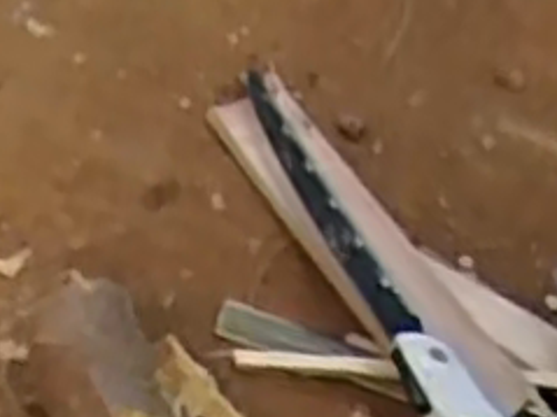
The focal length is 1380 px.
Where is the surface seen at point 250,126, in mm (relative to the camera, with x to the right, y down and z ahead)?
(-22, -65, 1102)

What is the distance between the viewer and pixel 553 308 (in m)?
1.07

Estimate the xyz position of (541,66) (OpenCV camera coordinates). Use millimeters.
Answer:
(253, -137, 1318)

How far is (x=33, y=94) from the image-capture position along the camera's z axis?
111.9 cm

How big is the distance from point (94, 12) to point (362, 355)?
1.380 ft

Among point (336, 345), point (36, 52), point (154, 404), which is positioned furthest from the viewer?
point (36, 52)

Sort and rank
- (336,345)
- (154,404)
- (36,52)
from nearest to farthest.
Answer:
1. (154,404)
2. (336,345)
3. (36,52)

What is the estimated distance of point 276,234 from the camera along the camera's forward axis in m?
1.05

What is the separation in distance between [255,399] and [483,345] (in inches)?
6.52

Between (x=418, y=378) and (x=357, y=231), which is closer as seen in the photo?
(x=418, y=378)

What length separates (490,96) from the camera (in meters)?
1.24

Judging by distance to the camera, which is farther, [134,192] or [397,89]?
[397,89]

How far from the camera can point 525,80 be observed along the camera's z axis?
1.26 m

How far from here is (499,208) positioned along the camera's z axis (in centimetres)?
114.6

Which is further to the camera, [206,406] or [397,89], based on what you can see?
[397,89]

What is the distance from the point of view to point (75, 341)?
0.84 meters

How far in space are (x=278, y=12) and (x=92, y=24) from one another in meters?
0.18

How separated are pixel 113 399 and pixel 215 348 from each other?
171mm

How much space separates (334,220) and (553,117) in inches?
11.42

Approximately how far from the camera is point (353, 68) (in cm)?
123.4

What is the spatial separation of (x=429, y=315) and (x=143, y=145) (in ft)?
0.89

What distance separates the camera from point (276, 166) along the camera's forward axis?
1.07 m

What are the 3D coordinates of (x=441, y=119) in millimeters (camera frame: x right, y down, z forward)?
(146, -79, 1231)
